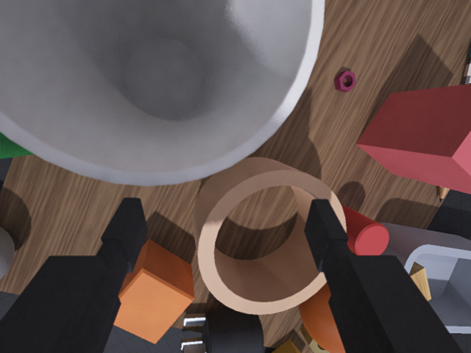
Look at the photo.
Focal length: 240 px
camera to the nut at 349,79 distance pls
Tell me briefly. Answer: It's 18.0 cm away.
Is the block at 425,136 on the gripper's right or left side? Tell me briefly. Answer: Right for the block at 425,136.
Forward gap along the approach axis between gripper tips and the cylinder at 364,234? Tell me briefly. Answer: Something like 2.2 cm.
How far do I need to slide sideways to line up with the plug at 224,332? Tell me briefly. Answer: Something like 0.3 cm left.
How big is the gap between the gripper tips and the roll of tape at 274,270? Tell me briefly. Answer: Roughly 8.1 cm.
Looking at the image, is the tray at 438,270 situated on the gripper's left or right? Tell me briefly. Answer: Confirmed: right.
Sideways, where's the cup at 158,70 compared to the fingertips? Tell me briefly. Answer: It's 4.1 cm left.
